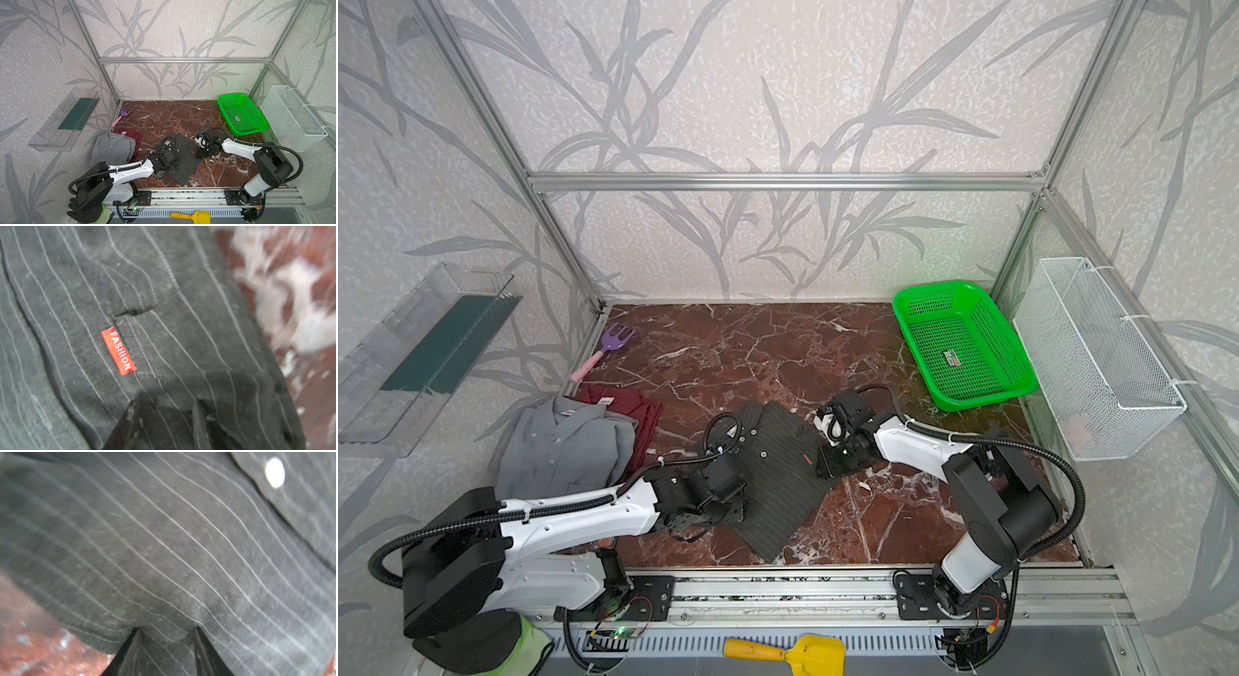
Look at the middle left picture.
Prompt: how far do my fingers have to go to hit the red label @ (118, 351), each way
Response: left by 1 inch; up by 1 inch; forward by 1 inch

